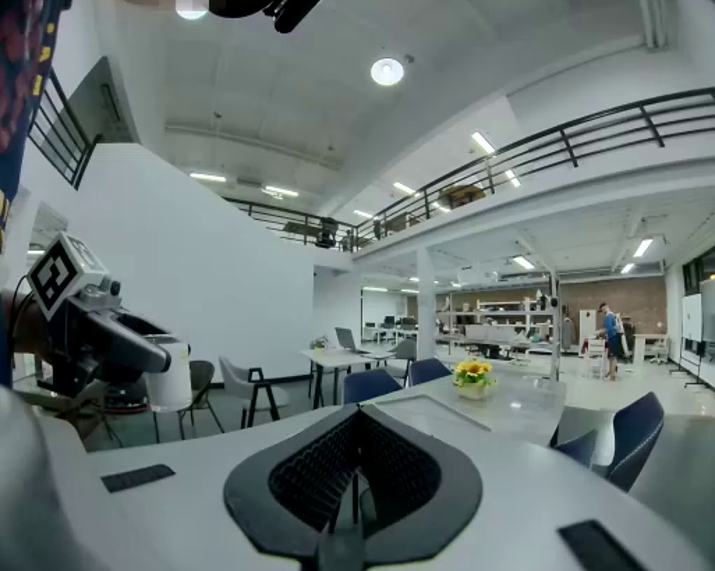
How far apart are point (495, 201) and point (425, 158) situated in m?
3.294

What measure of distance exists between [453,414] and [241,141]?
22.714 ft

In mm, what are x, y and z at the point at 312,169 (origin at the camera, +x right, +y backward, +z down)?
(-1401, -6226, -3702)

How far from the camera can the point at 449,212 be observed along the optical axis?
3232 mm

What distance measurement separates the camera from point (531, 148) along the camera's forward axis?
229.8 centimetres

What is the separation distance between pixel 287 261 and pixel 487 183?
140.01 inches

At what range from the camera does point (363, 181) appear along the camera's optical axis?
229.10 inches

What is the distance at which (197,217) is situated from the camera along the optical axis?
2.374 metres

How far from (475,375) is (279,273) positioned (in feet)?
10.014

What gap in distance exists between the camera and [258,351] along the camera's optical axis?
9.137ft

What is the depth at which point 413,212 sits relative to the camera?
429.9cm

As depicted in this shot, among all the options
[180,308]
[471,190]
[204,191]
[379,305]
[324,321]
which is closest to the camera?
[180,308]

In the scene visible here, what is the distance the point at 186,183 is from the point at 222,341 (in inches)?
88.38

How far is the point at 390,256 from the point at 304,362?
2823 mm

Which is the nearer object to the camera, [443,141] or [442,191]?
[442,191]

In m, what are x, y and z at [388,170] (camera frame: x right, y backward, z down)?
(0.808, -5.280, -3.079)

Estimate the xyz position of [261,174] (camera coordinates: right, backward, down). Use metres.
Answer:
(-3.132, -6.232, -3.679)

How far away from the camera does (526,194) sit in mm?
2239

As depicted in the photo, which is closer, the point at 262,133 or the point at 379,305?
the point at 262,133

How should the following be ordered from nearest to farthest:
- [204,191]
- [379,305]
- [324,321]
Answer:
[204,191], [324,321], [379,305]

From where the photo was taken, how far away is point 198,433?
1418mm

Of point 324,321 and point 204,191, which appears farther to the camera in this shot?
point 324,321

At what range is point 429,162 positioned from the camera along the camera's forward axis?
17.042ft
